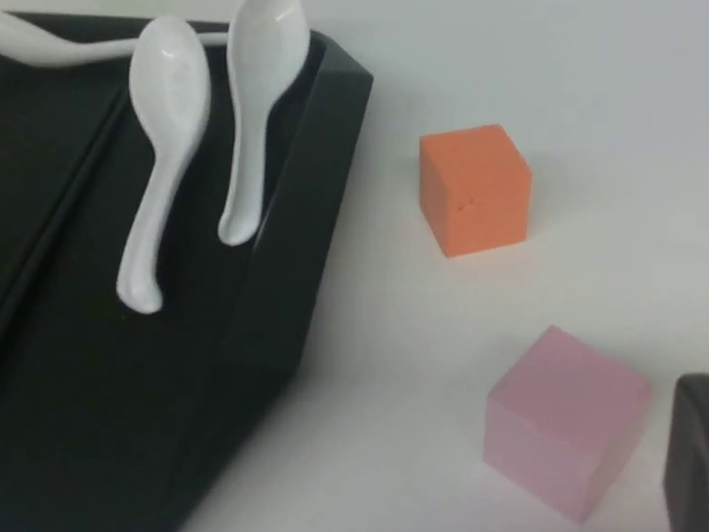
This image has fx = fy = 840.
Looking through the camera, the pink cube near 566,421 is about 9.2 in away.
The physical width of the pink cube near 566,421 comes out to 1.7 in.
